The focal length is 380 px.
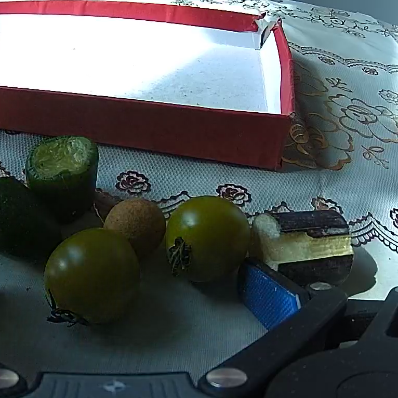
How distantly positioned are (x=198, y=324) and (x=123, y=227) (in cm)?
4.8

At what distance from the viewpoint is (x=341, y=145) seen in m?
0.251

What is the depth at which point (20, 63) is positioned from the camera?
28.7 centimetres

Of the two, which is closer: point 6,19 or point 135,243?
point 135,243

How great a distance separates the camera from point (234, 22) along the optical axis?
13.26 inches

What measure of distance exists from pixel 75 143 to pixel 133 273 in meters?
0.069

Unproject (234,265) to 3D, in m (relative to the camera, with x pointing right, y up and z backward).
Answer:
(0.014, -0.026, -0.149)

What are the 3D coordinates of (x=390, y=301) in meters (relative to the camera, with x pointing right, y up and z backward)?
(0.048, -0.025, -0.086)

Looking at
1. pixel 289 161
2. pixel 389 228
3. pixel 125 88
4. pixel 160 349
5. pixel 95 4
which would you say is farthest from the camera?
pixel 95 4

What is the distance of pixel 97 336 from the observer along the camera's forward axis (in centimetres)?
13.4

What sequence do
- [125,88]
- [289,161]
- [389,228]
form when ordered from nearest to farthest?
[389,228], [289,161], [125,88]

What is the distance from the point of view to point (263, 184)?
21.0 centimetres

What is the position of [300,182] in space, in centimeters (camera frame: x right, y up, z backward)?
(5.8, 0.8, -21.5)

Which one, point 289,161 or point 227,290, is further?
point 289,161

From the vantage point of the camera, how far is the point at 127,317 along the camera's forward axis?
142mm

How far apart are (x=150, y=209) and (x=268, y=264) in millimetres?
52

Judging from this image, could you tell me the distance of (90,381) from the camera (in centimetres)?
5.6

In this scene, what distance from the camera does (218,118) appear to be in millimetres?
197

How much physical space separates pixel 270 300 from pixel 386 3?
1151 millimetres

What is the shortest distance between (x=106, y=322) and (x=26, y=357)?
0.107 ft

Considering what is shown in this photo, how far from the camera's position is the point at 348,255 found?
0.145 meters

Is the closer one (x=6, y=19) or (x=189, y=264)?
(x=189, y=264)

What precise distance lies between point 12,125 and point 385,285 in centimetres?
22.4
